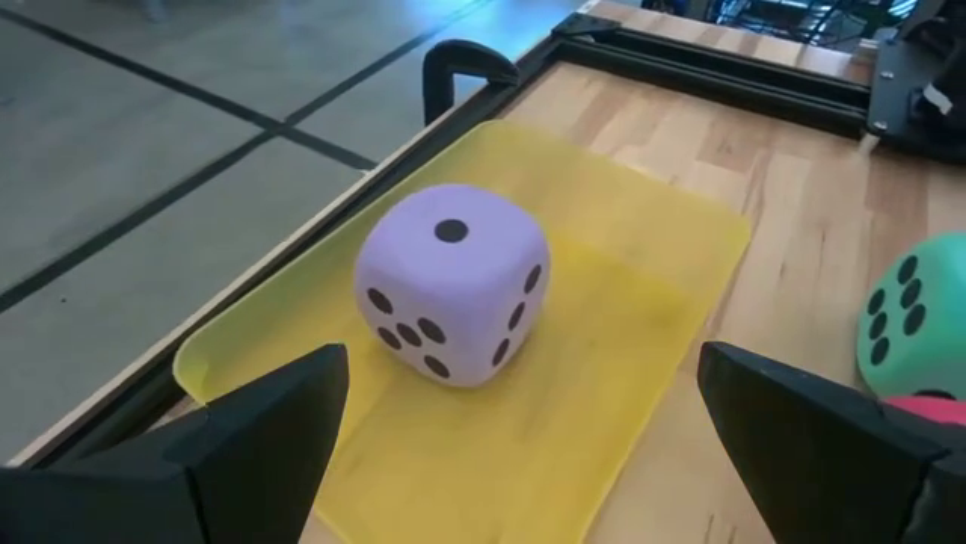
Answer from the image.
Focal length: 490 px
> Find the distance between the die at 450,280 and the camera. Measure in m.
approximately 0.226 m
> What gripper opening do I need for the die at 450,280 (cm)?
approximately 10.1 cm
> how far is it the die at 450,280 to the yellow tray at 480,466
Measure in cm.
approximately 9.9 cm
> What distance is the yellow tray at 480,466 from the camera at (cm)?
approximately 25.0 cm
